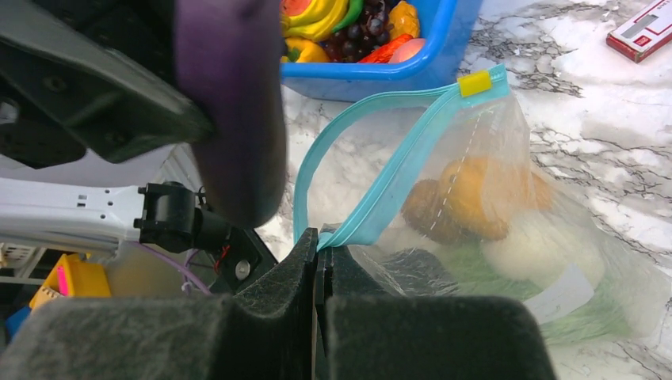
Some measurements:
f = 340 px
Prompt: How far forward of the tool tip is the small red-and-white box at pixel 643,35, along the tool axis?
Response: approximately 23.3 centimeters

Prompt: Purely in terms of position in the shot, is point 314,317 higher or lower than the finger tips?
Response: lower

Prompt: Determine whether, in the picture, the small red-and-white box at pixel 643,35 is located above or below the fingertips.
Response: above

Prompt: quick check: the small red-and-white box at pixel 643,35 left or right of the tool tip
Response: right

